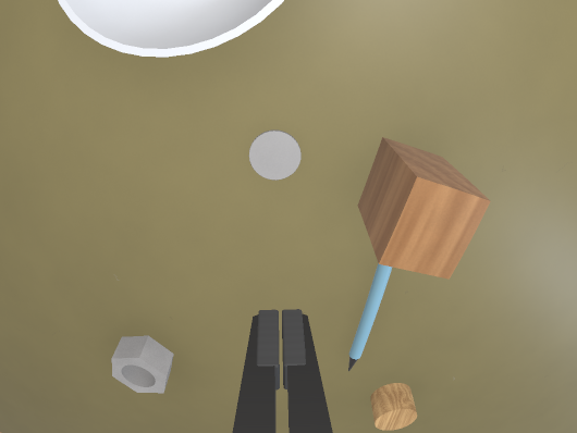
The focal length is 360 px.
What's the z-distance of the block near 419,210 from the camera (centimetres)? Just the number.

11.8

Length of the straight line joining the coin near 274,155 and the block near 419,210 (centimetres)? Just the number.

7.0

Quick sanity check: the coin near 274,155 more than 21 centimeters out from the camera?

No.

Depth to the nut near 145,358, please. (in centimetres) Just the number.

20.2

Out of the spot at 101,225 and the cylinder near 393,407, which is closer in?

spot at 101,225

